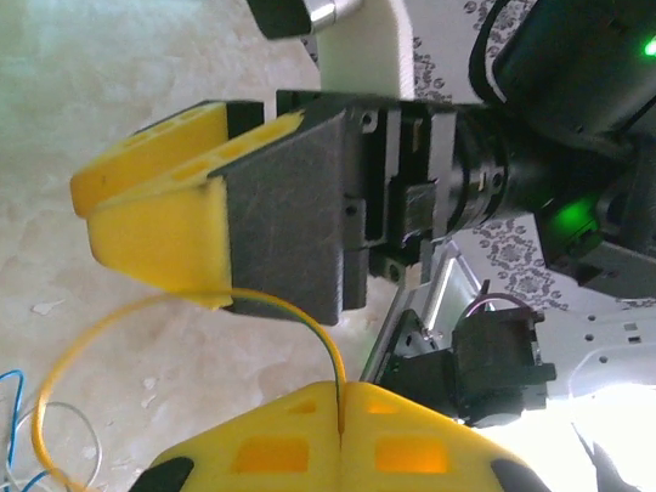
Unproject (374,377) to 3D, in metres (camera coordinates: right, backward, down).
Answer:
(0.044, -0.449, 0.122)

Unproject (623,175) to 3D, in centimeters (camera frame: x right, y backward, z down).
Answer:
(12.0, -19.0, -2.9)

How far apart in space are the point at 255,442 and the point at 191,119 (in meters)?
0.131

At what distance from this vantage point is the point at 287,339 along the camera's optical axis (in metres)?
0.383

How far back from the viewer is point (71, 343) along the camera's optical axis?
0.840 ft

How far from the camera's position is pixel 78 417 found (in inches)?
9.72

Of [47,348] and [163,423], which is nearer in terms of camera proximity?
[47,348]

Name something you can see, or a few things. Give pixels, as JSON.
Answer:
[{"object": "thin yellow-green cable", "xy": [282, 305]}]

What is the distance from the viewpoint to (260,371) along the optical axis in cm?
35.0

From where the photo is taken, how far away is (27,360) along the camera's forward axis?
0.781ft

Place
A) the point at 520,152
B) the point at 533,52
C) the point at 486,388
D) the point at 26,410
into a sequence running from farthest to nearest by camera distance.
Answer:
the point at 486,388 → the point at 26,410 → the point at 520,152 → the point at 533,52

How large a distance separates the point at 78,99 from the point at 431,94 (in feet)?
1.472

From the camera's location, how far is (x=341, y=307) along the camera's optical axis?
0.459 ft

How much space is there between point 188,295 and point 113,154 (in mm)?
74

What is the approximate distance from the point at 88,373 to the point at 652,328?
37.6 cm

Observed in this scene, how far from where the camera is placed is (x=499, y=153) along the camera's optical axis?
188mm

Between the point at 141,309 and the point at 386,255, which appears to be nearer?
the point at 386,255

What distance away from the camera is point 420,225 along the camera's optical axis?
0.146 meters
